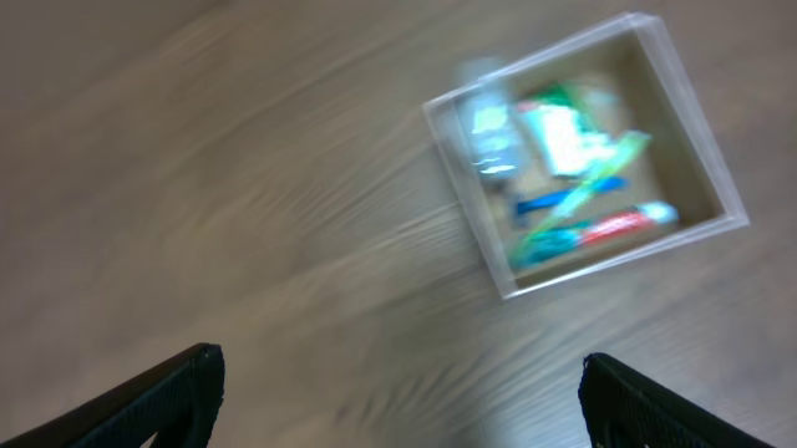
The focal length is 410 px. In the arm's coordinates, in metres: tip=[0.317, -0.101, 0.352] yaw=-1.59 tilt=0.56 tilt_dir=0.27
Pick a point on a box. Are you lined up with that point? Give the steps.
Box: pixel (618, 56)
Where the gripper would land: (456, 282)
Error right in the picture ~ 0.156 m
Error up in the picture ~ 0.220 m
Picture right, in the arm's axes = (cos(yaw), sin(yaw)) = (cos(-1.59), sin(-1.59)) = (-0.019, -1.000)
Picture up, in the arm's axes = (-sin(yaw), cos(yaw)) = (1.000, -0.019)
Move = error right * picture right + error up * picture up = 0.156 * (-0.019, -1.000) + 0.220 * (1.000, -0.019) = (0.217, -0.160) m
Goal = tip + move = (0.317, -0.101) + (0.217, -0.160) = (0.534, -0.261) m
Length of the move = sqrt(0.217**2 + (-0.160)**2) = 0.270 m
Lined up (within 0.02 m)? 0.270 >= 0.02, so no
